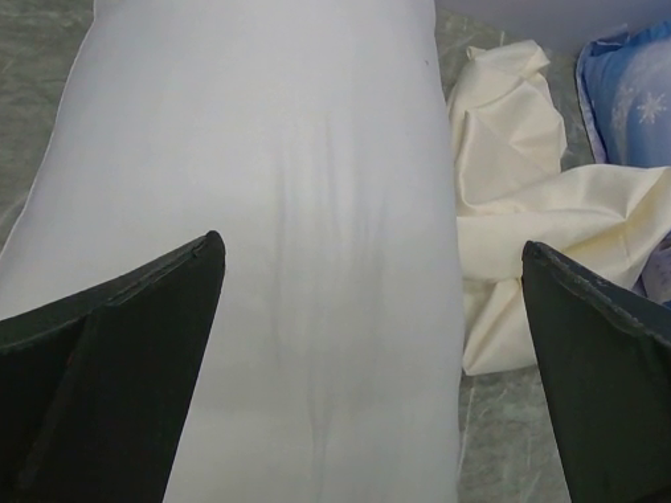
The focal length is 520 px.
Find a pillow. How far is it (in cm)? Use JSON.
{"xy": [262, 199], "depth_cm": 26.5}
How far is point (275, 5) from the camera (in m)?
0.32
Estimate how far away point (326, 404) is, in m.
0.26
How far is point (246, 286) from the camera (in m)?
0.25
